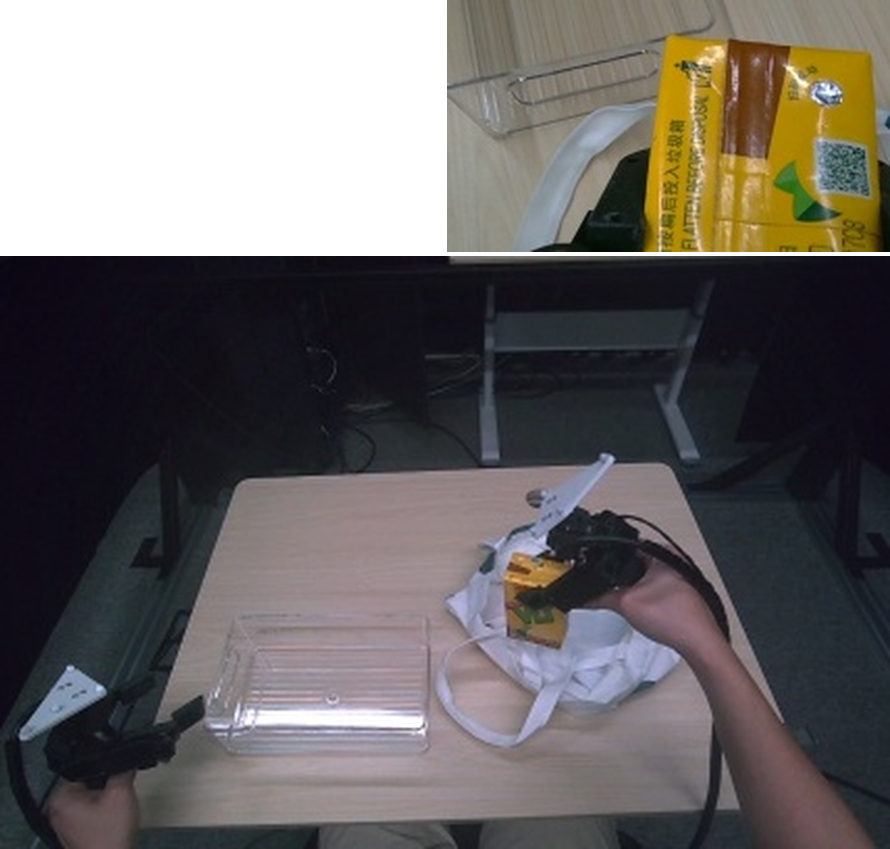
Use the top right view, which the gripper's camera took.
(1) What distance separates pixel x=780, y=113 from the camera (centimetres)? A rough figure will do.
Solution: 8 cm
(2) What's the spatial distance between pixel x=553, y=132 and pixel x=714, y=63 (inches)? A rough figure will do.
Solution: 9 in
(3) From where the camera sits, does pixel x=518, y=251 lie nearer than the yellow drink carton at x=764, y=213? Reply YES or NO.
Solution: NO
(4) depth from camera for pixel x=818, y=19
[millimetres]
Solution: 348 mm
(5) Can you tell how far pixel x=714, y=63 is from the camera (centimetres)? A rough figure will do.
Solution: 9 cm
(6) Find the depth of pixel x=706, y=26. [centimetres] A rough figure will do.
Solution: 34 cm
